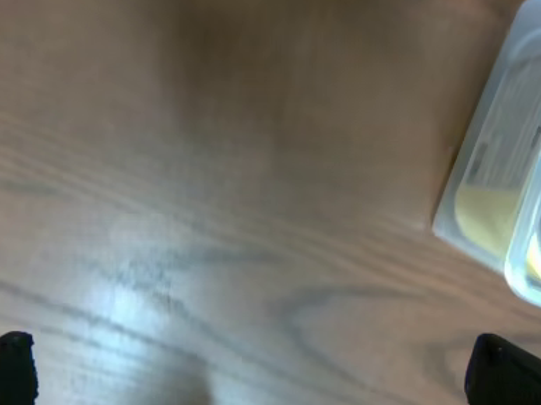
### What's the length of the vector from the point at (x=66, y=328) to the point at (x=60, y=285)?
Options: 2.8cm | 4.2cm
2.8cm

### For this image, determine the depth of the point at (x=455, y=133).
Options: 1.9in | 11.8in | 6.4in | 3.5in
11.8in

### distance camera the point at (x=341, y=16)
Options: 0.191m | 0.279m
0.279m

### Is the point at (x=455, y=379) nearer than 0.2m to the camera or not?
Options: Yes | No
No

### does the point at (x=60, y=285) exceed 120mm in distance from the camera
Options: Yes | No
Yes

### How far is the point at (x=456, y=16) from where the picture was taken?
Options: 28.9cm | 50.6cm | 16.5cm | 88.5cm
28.9cm

